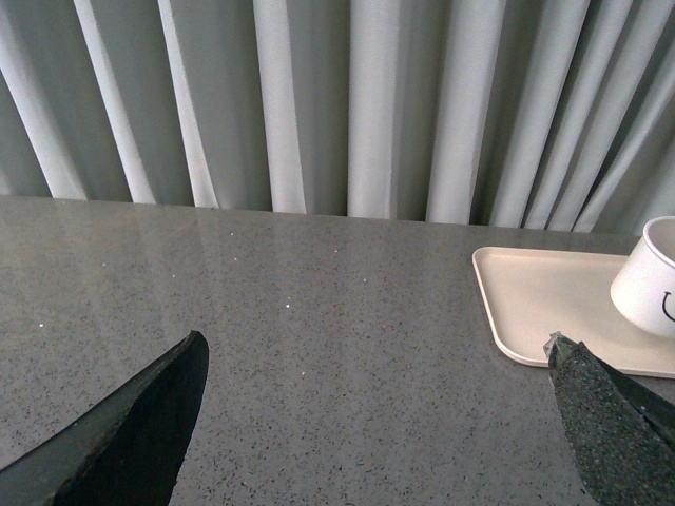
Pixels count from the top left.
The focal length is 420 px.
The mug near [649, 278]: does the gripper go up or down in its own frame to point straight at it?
down
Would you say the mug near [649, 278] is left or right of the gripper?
right
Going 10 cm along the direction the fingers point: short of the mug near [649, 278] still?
yep
